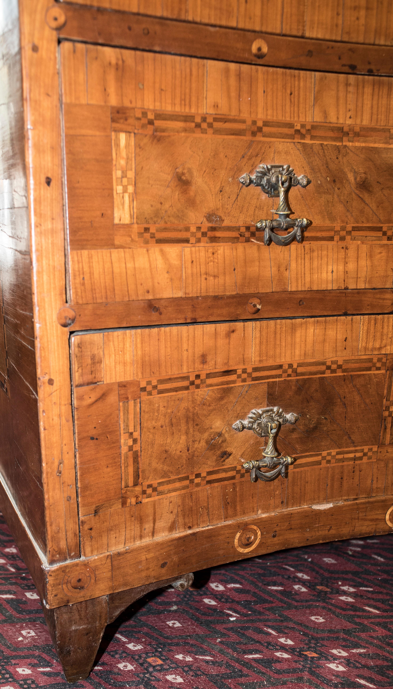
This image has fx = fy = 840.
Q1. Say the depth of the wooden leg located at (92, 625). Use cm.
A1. 85 centimetres

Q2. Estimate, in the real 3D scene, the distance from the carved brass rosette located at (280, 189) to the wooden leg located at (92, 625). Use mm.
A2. 482 millimetres

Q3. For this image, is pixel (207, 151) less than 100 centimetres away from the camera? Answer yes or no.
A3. yes

